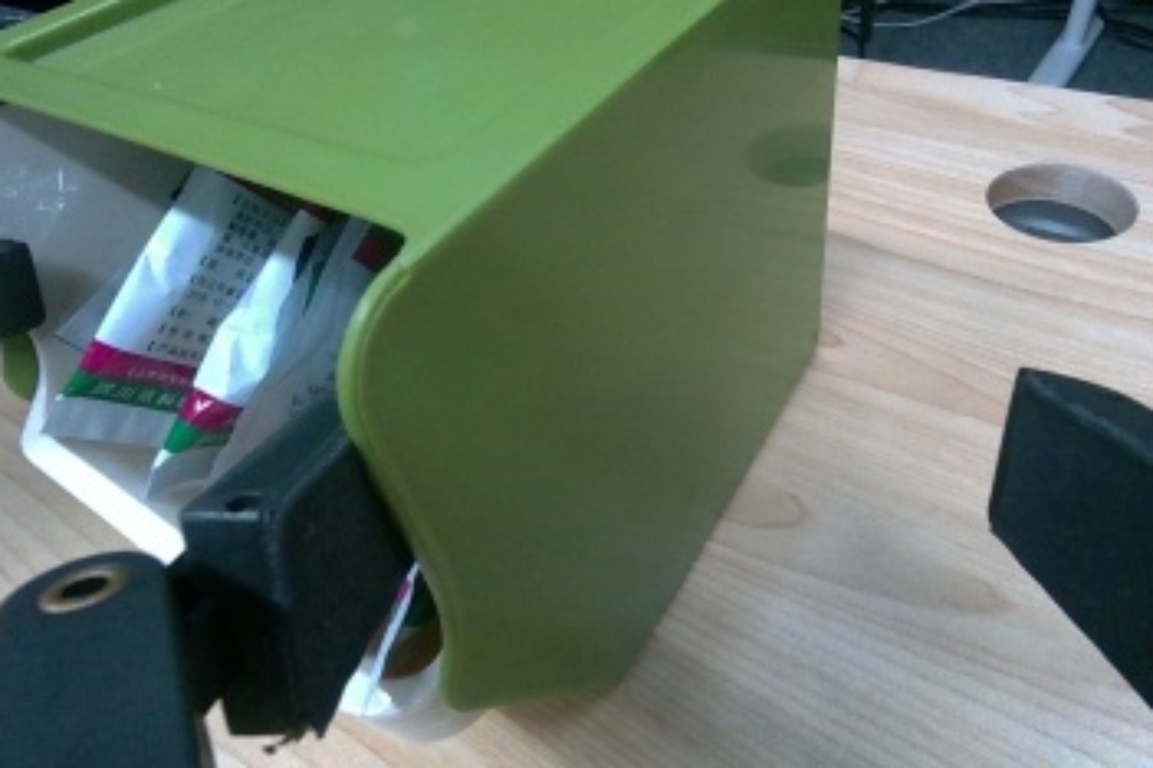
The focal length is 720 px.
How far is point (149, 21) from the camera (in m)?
0.15
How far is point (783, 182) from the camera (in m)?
0.15
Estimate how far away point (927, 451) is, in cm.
19.7
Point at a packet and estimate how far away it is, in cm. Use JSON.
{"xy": [238, 359], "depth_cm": 14.8}
